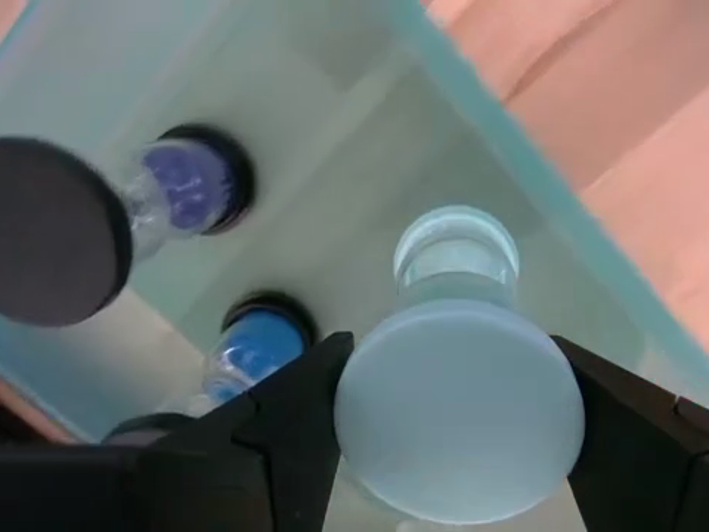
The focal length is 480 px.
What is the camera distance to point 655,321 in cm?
20.0

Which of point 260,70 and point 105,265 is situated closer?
point 105,265

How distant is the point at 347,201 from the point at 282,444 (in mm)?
151

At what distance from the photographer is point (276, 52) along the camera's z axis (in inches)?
7.59

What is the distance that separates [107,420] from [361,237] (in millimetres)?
172

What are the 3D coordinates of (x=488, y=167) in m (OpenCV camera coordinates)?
(0.055, -0.040, 0.192)

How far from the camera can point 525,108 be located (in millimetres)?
183

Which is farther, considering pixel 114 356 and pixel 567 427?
pixel 114 356

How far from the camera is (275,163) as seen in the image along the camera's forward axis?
207mm

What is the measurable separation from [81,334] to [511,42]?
0.786 ft

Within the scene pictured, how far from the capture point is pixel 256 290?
22.7cm

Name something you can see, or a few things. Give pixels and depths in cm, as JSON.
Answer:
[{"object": "pale cap", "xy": [458, 429], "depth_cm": 7.8}]

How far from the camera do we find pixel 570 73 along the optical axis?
0.18 m

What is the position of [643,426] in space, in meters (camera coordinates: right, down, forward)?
(0.040, 0.023, 0.063)

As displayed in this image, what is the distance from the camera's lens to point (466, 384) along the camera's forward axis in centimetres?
7.7

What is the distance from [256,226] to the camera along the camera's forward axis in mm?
217

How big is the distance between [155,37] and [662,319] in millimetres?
244

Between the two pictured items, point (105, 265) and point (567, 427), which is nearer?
point (567, 427)
